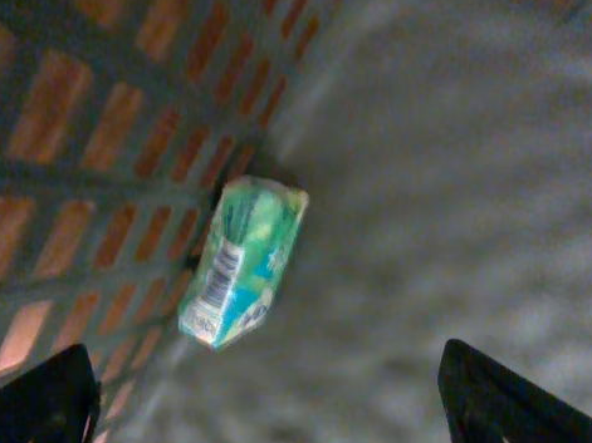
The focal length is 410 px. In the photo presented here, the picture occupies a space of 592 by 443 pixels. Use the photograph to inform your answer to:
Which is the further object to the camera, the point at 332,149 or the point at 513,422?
the point at 332,149

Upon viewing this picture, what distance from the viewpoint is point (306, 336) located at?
0.732 ft

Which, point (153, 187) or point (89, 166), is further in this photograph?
point (153, 187)

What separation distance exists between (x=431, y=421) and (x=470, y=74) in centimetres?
17.4

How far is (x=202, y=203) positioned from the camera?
185 millimetres

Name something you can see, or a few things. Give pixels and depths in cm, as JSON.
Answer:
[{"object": "green packet", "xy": [243, 260], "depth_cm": 16.8}]

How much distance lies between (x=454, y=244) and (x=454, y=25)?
105 millimetres

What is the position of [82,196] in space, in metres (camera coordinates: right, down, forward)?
(-0.064, -0.007, 0.117)

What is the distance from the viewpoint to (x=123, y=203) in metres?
0.135

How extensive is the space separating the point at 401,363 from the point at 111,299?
14.6 centimetres

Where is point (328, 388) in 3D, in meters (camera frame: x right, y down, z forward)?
(0.017, 0.091, 0.223)

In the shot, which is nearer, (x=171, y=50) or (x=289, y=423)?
(x=171, y=50)

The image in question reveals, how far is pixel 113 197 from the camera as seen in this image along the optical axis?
129mm

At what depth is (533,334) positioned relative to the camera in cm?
20.2

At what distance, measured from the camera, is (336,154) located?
213 millimetres

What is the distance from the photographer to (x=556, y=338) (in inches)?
7.89

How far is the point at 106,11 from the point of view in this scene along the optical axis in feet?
0.309

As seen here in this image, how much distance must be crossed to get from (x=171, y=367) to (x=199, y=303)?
8.4cm
